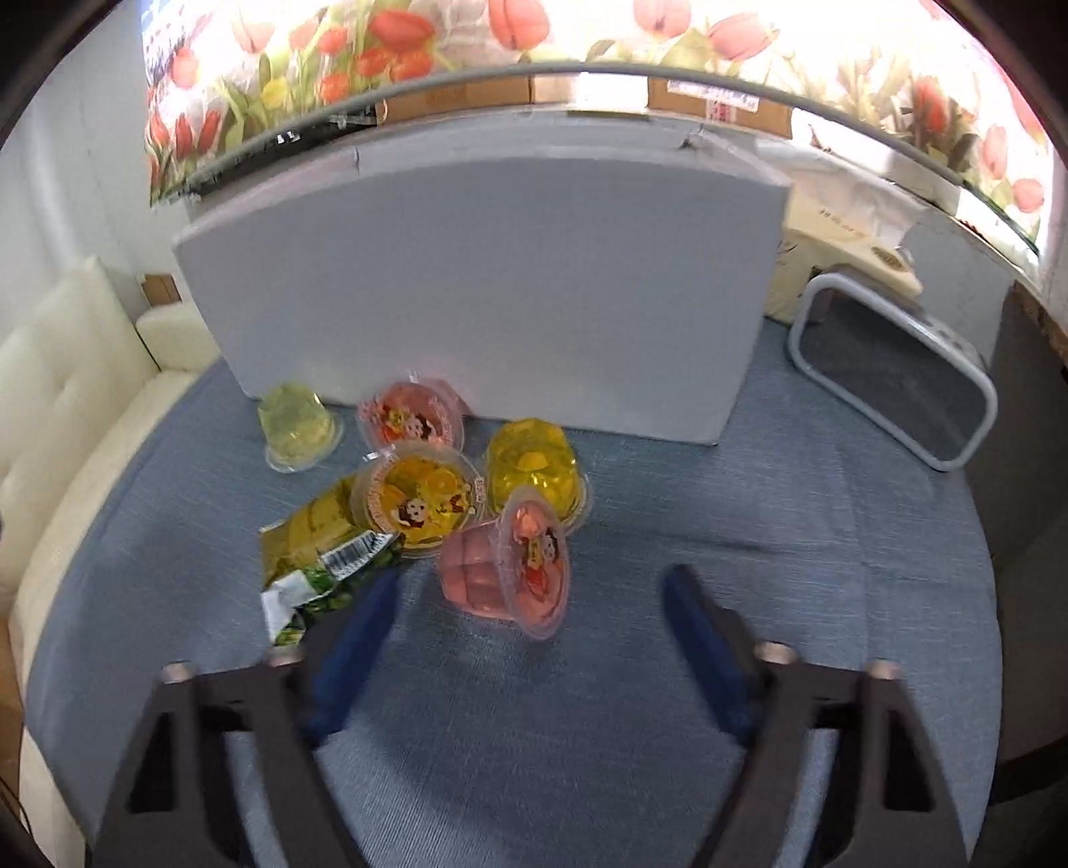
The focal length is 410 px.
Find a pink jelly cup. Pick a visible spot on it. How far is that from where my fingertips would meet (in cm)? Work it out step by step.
Where the fingertips would meet: at (530, 574), depth: about 12.9 cm
Pink jelly cup: at (506, 567), depth: about 10.8 cm
Forward = object depth - fingertip depth = 10.8 - 12.9 = -2.1 cm
Right of the fingertips: about -0.7 cm
Down from the fingertips: about -0.8 cm
Total distance = sqrt(forward^2 + right^2 + down^2) = sqrt((-2.1)^2 + (-0.7)^2 + (-0.8)^2) = 2.4 cm
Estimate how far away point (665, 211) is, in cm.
10.3
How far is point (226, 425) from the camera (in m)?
0.21
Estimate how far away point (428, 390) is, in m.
0.16
